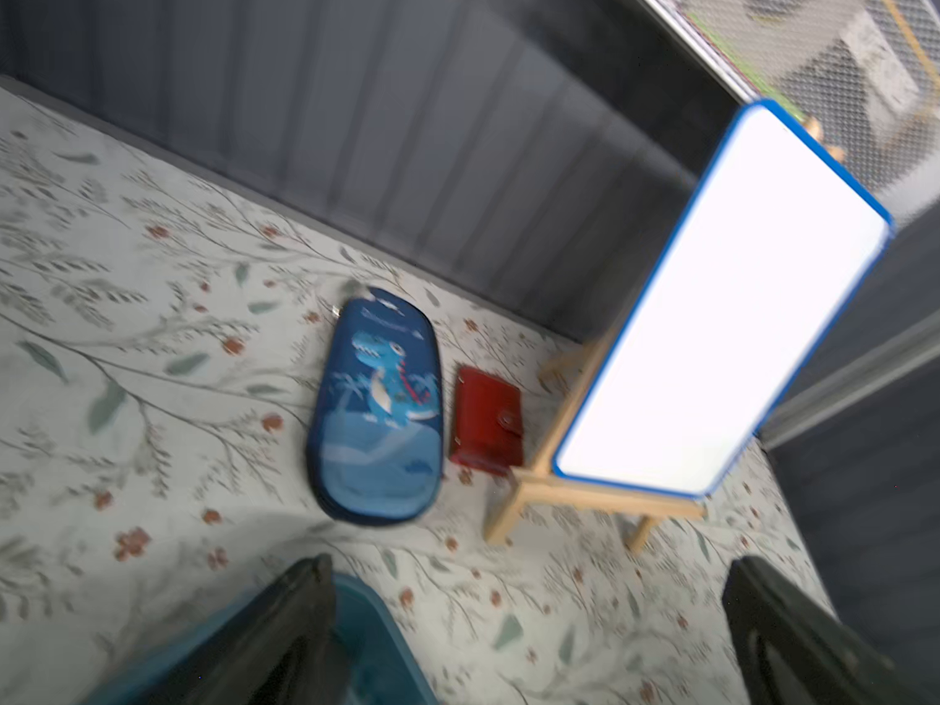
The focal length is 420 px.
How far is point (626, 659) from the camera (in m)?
0.383
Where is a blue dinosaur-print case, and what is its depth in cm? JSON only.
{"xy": [373, 446], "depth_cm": 33.1}
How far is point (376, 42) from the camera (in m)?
0.392
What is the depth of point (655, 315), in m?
0.311
